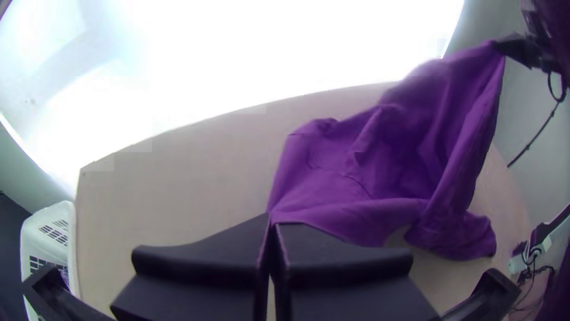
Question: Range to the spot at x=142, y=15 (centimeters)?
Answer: 31.1 centimeters

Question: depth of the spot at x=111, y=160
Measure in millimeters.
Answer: 351 millimeters

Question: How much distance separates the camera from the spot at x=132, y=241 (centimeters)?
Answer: 26.4 centimeters

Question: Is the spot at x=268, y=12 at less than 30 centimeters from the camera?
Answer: no

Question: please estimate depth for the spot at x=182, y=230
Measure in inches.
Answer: 11.0 inches

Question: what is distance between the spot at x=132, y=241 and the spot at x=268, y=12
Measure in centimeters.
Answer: 61.6 centimeters

